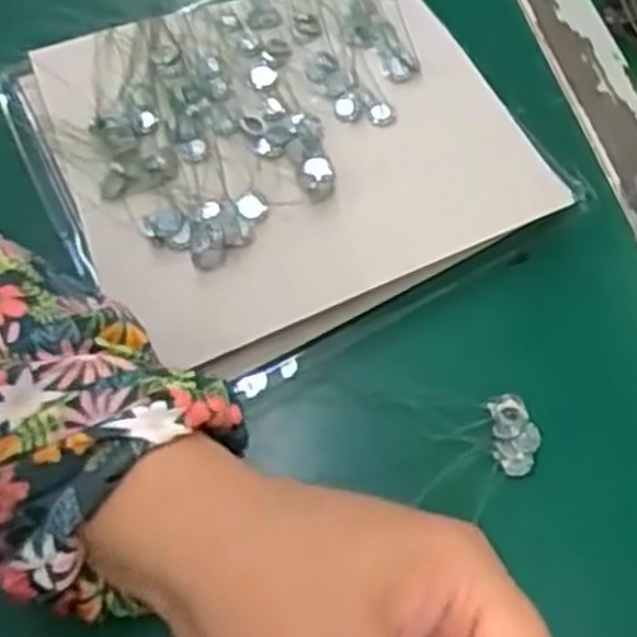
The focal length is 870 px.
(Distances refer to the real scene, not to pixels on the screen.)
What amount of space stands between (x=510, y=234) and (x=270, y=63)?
144 mm

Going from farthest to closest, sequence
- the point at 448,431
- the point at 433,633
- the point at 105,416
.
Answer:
the point at 448,431 → the point at 105,416 → the point at 433,633

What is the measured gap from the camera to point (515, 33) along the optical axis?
0.443 meters

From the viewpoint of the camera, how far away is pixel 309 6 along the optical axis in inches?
16.71

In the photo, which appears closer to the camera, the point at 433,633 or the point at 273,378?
the point at 433,633

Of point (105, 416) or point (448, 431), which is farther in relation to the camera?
point (448, 431)

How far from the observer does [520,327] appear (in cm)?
35.9

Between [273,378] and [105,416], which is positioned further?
[273,378]

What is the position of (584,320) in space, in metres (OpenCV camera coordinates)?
(0.111, 0.001, 0.360)

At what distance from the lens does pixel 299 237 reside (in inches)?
14.39

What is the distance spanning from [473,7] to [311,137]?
0.141 m

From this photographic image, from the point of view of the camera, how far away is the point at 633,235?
37.7 cm

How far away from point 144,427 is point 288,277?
10.5 cm

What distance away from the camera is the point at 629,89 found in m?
0.420

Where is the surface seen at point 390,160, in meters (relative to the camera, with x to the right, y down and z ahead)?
(0.032, -0.070, 0.384)

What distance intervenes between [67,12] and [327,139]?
0.156 metres

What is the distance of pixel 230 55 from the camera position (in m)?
0.417

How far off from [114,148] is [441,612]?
248 millimetres

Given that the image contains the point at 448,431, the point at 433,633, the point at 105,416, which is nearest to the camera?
the point at 433,633

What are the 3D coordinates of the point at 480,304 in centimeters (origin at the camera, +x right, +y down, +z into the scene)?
(6.8, -0.6, 36.3)

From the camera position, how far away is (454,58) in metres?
0.413

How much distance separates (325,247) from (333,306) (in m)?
0.024

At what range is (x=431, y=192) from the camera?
37.1 cm
